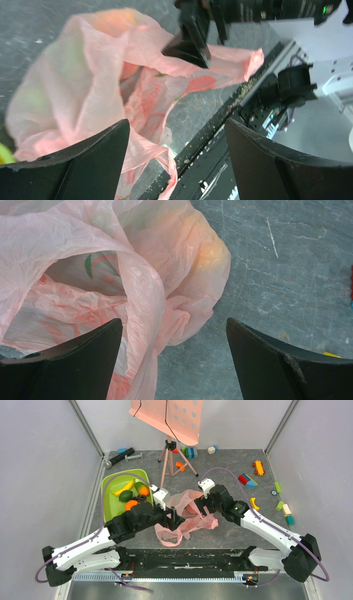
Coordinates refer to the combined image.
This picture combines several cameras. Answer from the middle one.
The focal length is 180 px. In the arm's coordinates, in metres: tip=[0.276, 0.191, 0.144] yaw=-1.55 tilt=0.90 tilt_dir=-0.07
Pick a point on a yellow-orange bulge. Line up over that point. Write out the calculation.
Yellow-orange bulge: at (208, 258)
Going straight down, the gripper lands at: (166, 314)
Offset right in the picture ≈ 0.058 m
Offset up in the picture ≈ 0.076 m
Picture right, in the arm's axes = (cos(yaw), sin(yaw)) = (cos(-1.55), sin(-1.55)) = (0.021, -1.000)
Picture up, in the arm's axes = (-sin(yaw), cos(yaw)) = (1.000, 0.021)
Move = offset right × picture right + offset up × picture up = 0.058 × (0.021, -1.000) + 0.076 × (1.000, 0.021) = (0.077, -0.056) m
Target = tip + move = (0.276, 0.191) + (0.077, -0.056) = (0.353, 0.135) m
Distance to move = √(0.077² + (-0.056)²) = 0.095 m
Lined up to begin with (within 0.02 m)? 0.095 ≥ 0.02, so no
